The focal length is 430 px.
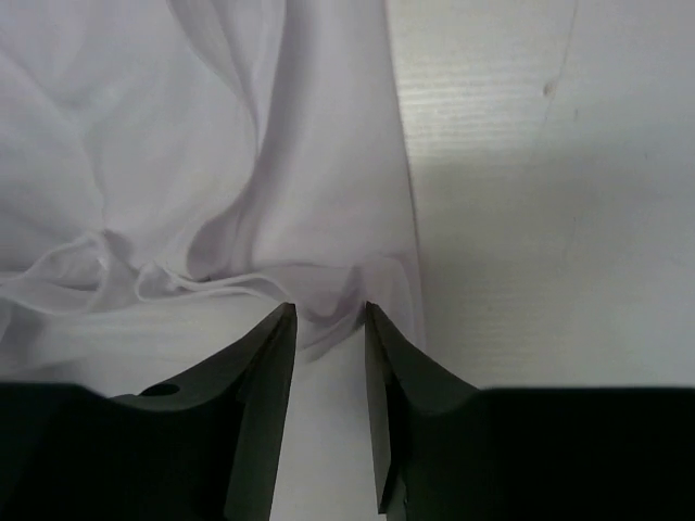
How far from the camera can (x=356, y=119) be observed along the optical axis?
0.579ft

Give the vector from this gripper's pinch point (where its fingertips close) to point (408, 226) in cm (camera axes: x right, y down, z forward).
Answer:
(3.3, -3.4, 3.5)

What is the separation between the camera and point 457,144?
17.6 centimetres

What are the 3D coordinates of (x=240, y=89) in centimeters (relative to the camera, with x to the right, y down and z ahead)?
(-4.2, -7.0, 16.6)

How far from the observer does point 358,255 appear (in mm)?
184

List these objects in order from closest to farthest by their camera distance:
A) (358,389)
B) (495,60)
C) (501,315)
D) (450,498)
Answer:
(450,498)
(495,60)
(501,315)
(358,389)

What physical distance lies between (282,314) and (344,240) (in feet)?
0.204

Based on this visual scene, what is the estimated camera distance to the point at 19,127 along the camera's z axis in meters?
0.188

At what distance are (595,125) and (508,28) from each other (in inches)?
2.00

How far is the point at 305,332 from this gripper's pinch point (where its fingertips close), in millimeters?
42

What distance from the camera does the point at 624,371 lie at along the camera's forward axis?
18.5 cm

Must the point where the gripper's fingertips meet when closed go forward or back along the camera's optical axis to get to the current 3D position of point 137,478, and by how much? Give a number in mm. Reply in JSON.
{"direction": "back", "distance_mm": 106}

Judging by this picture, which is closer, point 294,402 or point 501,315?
point 501,315

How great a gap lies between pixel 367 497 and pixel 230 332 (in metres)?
0.116

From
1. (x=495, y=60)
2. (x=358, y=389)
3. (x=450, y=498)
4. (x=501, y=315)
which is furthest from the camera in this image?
(x=358, y=389)

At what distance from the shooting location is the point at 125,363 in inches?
8.49

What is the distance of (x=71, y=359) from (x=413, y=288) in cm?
17.8

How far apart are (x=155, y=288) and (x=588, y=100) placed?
19.5cm

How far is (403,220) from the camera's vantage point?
0.603 ft

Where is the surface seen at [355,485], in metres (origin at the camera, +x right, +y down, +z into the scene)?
(0.004, 0.116, 0.225)

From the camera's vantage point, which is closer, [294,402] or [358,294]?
[358,294]

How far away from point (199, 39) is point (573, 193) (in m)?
0.162

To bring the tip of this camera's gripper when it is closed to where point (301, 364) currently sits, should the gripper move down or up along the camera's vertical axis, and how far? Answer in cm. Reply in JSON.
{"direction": "down", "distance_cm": 3.2}

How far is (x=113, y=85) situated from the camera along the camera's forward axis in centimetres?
17.7

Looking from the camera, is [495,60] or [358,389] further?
[358,389]

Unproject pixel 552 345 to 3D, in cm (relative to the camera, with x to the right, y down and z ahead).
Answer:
(9.1, 3.5, 18.8)

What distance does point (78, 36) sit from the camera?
0.174m
